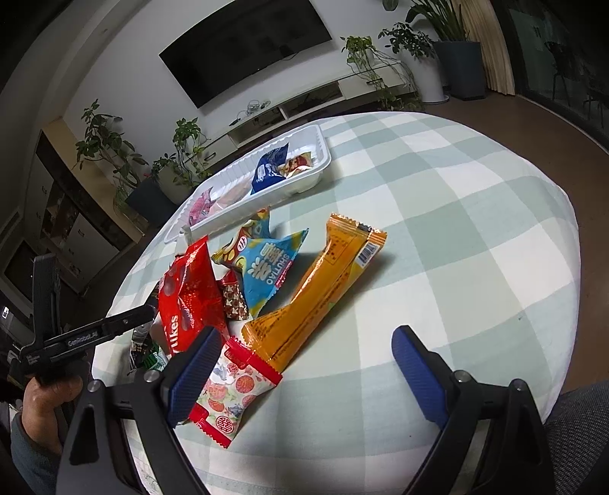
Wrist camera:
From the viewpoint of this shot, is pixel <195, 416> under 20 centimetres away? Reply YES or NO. YES
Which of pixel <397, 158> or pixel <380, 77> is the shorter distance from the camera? pixel <397, 158>
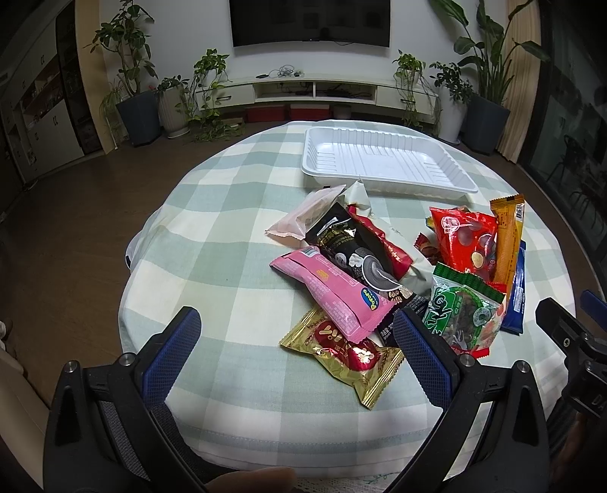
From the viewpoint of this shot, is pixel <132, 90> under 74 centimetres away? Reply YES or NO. NO
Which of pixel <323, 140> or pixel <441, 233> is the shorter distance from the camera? pixel <441, 233>
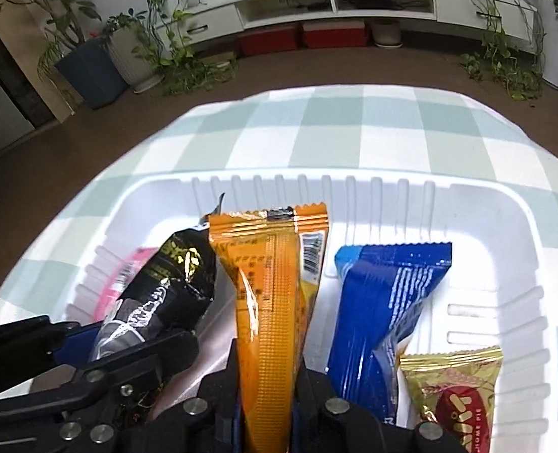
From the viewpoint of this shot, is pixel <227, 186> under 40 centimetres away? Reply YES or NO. YES
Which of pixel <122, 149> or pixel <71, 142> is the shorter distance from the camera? pixel <122, 149>
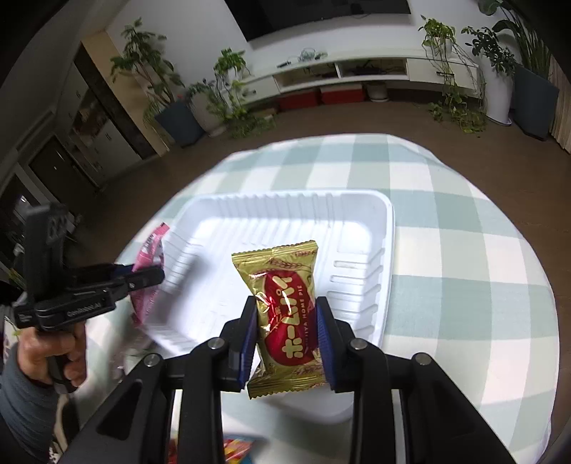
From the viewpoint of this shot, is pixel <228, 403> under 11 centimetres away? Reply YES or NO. NO
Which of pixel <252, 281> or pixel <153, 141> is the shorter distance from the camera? pixel <252, 281>
